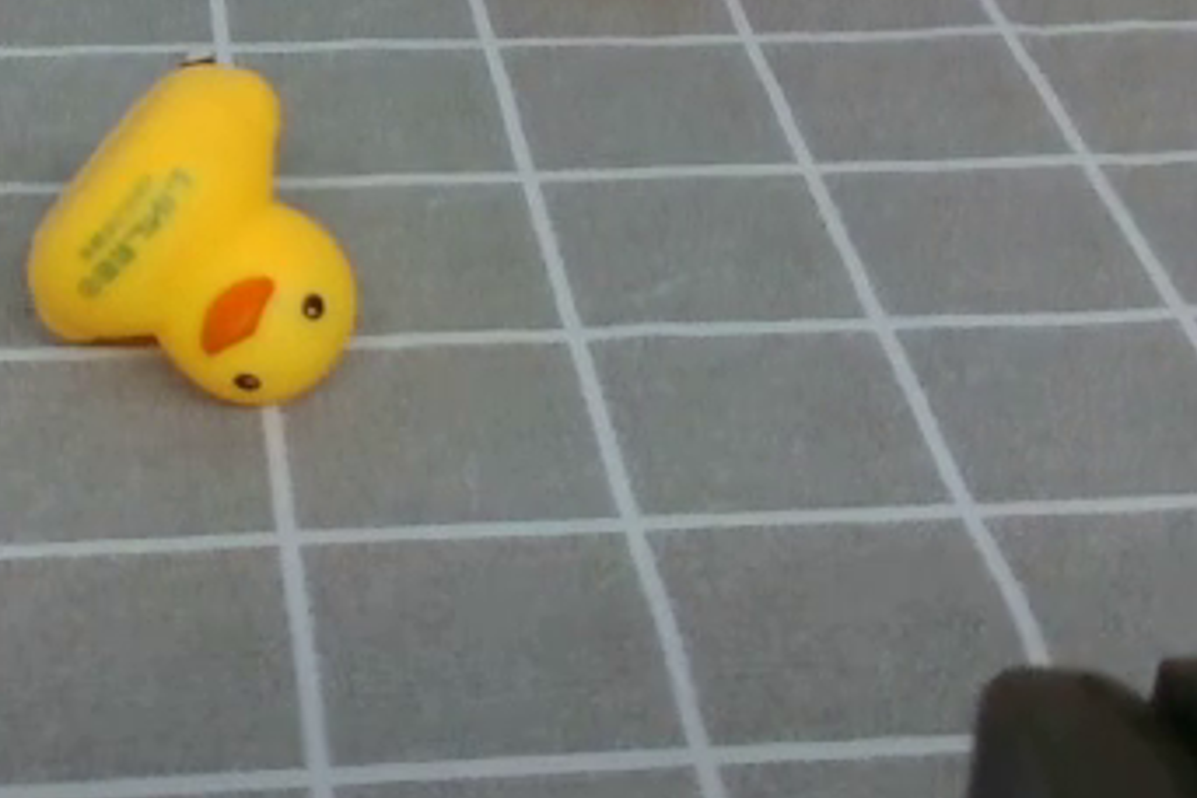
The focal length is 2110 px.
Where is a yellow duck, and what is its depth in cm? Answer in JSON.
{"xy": [190, 260], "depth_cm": 29.8}
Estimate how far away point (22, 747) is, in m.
0.268
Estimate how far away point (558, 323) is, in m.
0.333
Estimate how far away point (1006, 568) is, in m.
0.299
